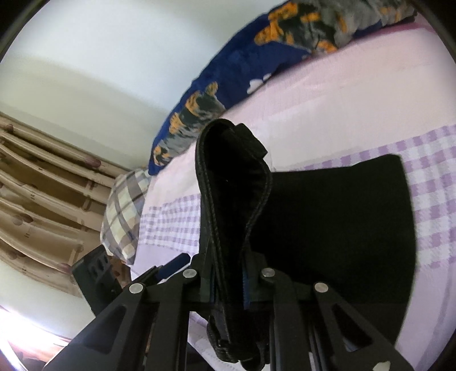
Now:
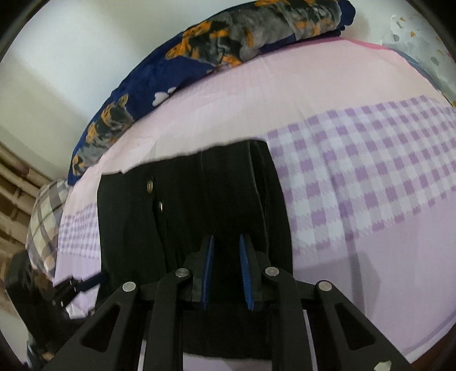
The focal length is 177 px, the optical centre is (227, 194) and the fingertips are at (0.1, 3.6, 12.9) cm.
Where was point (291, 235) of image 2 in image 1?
[415, 254]
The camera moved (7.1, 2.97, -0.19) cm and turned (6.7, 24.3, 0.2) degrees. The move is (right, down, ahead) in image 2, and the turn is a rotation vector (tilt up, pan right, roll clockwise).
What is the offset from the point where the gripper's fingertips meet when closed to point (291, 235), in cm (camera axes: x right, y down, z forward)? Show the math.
Match in image 1: (415, 254)
Lens distortion: too large to triangulate
Estimated depth ≈ 12.3 cm
Right of the camera ≈ 4.8 cm
Down from the camera ≈ 3.0 cm
From the fingertips = (right, down, depth) - fingertips = (4.8, 3.0, 12.3) - (0.1, 3.6, 12.9) = (4.7, -0.6, -0.6) cm
Is that point where the fingertips would close? maybe
